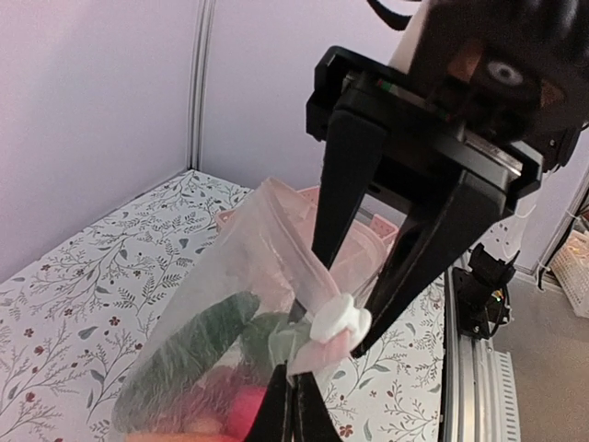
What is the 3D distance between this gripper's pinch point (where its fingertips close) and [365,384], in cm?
35.2

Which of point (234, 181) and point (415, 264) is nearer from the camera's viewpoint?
point (415, 264)

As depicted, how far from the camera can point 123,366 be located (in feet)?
1.10

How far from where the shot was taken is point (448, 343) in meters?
0.46

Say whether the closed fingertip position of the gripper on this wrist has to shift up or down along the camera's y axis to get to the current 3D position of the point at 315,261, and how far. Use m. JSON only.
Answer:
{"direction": "up", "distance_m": 0.036}

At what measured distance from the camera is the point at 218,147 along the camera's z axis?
84.8 centimetres

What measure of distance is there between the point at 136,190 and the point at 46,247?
273mm

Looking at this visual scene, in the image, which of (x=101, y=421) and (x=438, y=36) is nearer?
(x=438, y=36)

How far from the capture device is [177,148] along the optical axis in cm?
80.3

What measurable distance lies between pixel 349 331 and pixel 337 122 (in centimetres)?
6.7

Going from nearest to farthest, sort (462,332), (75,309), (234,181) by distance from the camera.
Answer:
(75,309) < (462,332) < (234,181)

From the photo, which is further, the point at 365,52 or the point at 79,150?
the point at 365,52

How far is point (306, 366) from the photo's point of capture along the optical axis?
8.3 centimetres

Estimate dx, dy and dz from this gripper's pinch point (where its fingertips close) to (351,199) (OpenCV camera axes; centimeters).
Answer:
(2.0, -5.8, 1.1)

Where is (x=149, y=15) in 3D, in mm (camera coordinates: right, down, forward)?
(-301, -427, 524)

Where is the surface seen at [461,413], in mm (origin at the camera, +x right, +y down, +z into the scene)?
(242, 280, 341)

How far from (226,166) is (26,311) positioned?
63.3cm

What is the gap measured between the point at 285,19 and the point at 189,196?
18.78 inches

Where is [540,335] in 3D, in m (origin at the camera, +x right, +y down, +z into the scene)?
(0.521, 0.248, 0.480)

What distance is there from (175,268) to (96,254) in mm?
158

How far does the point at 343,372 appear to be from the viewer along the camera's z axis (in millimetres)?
393

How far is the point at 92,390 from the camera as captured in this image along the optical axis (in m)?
0.29

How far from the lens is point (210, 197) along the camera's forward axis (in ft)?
2.40

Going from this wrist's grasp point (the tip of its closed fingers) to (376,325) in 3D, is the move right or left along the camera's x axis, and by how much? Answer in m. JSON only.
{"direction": "right", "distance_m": 0.031}

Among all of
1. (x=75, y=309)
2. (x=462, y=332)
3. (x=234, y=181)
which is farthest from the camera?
(x=234, y=181)

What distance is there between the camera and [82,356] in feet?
1.07

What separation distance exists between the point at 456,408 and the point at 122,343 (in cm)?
47.9
